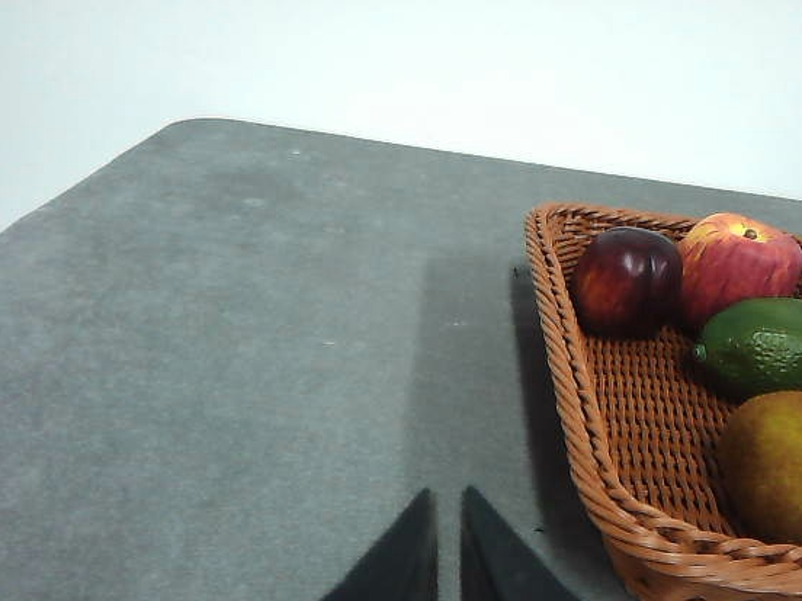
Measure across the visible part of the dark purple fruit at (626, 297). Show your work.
Actual size: about 6.4 cm
Edge pixels: (626, 227), (626, 337)
Apparent size = 337 - 227 = 110 px
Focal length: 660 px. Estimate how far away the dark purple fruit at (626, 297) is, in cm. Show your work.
Distance from the camera = focal length * actual size / apparent size = 660 * 6.4 / 110 = 38.4 cm
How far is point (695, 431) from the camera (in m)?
0.329
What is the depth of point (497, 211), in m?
0.573
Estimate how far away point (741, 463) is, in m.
0.269
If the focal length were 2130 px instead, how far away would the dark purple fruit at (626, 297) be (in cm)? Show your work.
Distance from the camera = focal length * actual size / apparent size = 2130 * 6.4 / 110 = 123.9 cm
